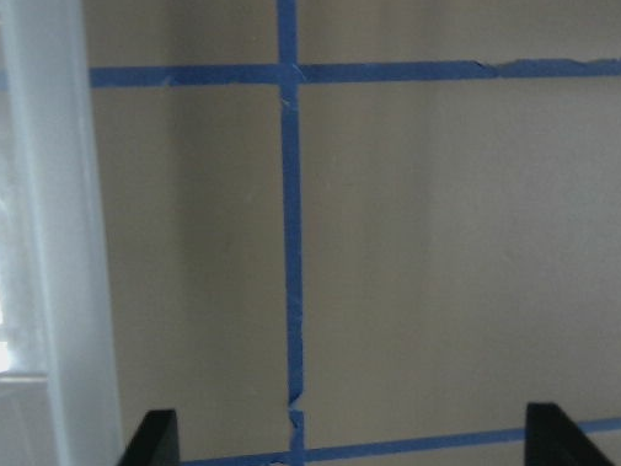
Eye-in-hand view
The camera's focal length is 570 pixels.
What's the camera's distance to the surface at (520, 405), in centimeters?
38.8 centimeters

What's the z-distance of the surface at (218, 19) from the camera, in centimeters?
28.5 centimeters

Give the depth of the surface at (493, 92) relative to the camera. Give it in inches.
12.4 inches

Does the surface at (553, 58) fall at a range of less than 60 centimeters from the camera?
Yes

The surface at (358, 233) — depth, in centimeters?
33.3 centimeters

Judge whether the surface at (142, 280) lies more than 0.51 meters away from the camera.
No

